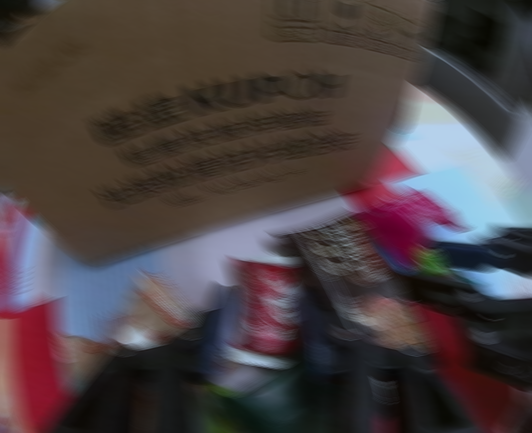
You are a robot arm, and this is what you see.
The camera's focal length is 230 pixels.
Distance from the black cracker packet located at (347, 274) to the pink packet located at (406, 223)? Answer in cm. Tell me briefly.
Best guess: 5.4 cm.
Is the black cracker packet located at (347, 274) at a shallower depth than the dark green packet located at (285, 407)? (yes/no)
No.
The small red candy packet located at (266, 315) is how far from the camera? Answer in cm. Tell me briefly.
10.0 cm.
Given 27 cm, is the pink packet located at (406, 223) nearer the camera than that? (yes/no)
Yes.
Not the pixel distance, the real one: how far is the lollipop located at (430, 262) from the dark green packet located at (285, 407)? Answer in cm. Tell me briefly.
About 11.5 cm apart.
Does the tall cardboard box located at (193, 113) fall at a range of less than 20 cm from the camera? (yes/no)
Yes.
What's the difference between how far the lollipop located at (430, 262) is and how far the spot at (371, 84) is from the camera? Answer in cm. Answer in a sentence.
Depth difference is 2.2 cm.
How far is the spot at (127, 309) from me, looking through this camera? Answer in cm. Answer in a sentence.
That's 9.1 cm.
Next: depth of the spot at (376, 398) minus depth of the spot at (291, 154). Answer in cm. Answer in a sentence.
I'd say -7.3 cm.
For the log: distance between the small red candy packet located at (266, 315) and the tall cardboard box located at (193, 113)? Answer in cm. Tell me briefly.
approx 9.4 cm
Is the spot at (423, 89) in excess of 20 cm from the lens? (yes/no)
Yes.
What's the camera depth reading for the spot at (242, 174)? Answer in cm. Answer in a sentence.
That's 11.4 cm.
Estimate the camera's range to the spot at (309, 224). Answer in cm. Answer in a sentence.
I'd estimate 15.1 cm.
